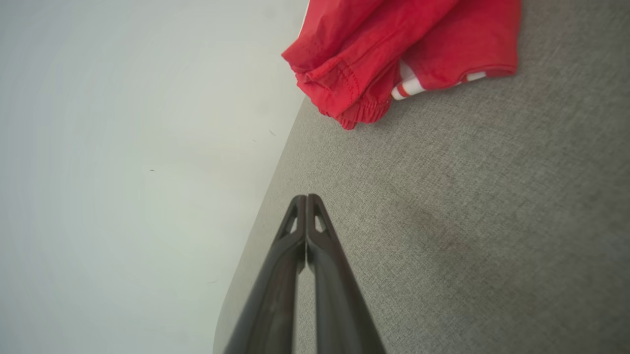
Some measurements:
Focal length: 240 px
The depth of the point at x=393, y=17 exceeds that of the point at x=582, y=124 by five centimetres.
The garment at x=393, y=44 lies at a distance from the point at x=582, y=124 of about eleven centimetres.
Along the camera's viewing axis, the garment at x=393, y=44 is fifteen centimetres out.
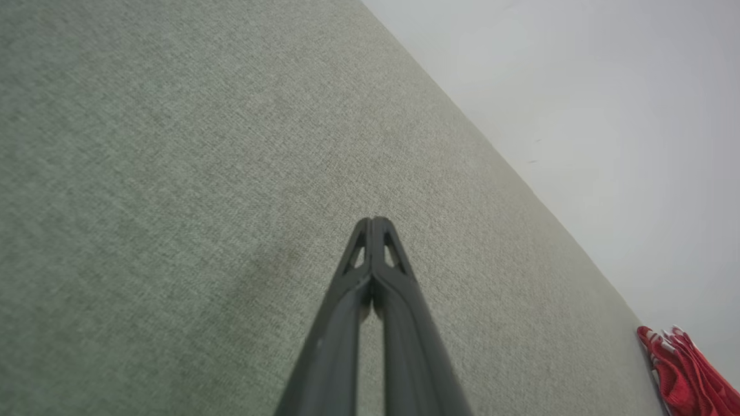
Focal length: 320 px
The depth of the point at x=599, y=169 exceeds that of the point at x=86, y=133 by forty-nine centimetres.
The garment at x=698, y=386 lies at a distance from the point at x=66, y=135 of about fifty-nine centimetres.
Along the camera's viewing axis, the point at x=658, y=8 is forty-five centimetres out.
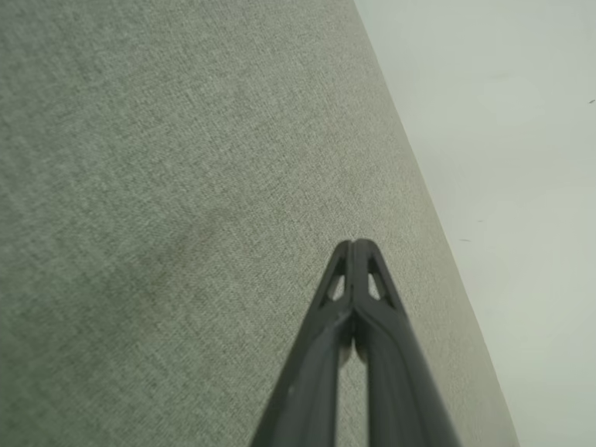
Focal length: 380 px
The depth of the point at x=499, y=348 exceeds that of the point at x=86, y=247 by sixty-one centimetres.
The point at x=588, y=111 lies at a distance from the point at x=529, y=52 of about twelve centimetres.
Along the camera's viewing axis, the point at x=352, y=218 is twenty-three centimetres out.
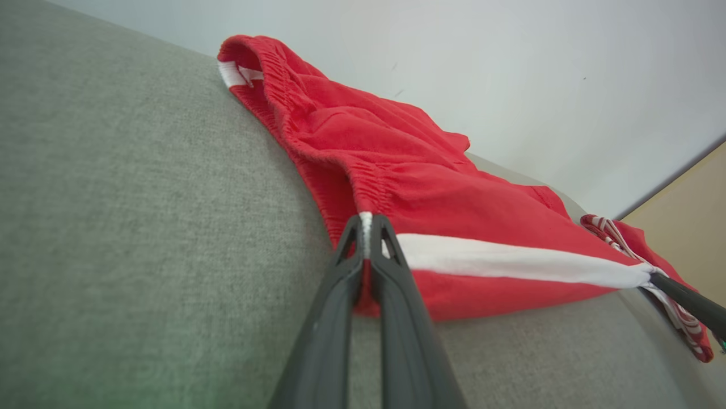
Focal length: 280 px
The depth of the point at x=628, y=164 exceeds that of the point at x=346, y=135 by sixty-three centimetres.
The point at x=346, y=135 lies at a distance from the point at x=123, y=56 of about twelve centimetres.
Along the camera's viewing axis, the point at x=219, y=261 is nine centimetres out.
